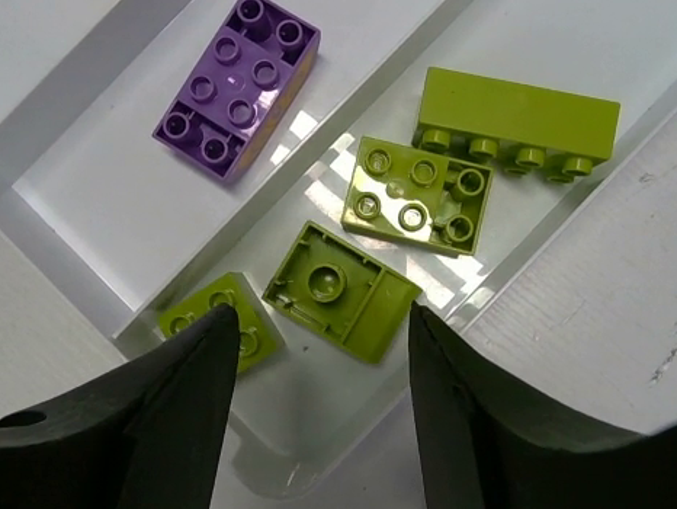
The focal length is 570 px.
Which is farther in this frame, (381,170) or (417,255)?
(417,255)

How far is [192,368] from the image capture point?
0.353ft

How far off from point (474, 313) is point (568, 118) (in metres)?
0.075

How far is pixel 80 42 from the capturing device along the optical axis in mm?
196

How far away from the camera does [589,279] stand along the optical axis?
0.697ft

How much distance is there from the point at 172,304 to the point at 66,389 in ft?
0.196

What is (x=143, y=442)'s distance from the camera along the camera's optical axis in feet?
0.269

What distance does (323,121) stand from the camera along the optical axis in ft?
0.663

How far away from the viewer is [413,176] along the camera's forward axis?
0.193 m

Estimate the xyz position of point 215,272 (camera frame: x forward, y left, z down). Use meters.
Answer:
(0.216, 0.046, 0.007)

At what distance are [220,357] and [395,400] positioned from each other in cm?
7.4

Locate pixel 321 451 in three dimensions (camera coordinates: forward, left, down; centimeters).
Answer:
(20.8, 0.6, 7.2)

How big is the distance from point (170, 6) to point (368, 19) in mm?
75

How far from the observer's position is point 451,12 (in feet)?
0.702

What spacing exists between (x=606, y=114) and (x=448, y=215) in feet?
0.198

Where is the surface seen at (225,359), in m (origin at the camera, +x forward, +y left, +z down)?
(0.137, 0.027, 0.025)

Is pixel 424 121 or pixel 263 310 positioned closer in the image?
pixel 424 121

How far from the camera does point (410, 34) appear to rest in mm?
206

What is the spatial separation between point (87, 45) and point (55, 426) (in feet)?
0.548

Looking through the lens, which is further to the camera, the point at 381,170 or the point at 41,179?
the point at 41,179

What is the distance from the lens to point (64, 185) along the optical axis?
0.730ft
